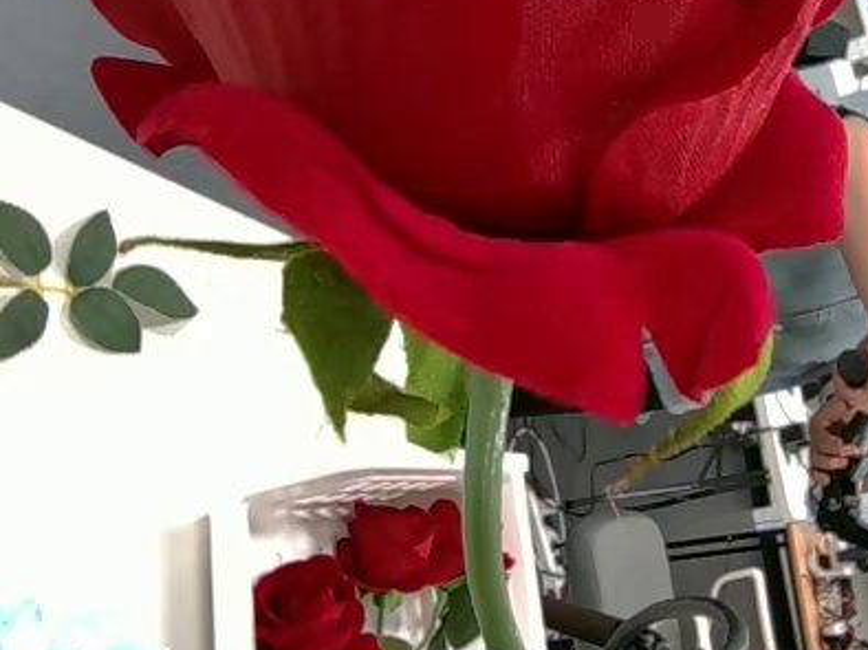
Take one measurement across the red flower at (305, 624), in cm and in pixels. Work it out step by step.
Real span ≈ 7.1 cm
Edges: (255, 646), (361, 601)
Span in pixels = √((361 − 255)² + (646 − 601)²) = 115 px
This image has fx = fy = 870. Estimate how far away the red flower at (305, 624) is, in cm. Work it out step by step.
Depth = focal length × real span ÷ span in pixels = 870 × 7.1 ÷ 115 = 53.7 cm
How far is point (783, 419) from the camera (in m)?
2.697
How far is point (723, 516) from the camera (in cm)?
383.6
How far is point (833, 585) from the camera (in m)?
2.690
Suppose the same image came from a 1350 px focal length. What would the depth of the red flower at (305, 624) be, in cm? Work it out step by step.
Depth = focal length × real span ÷ span in pixels = 1350 × 7.1 ÷ 115 = 83.3 cm
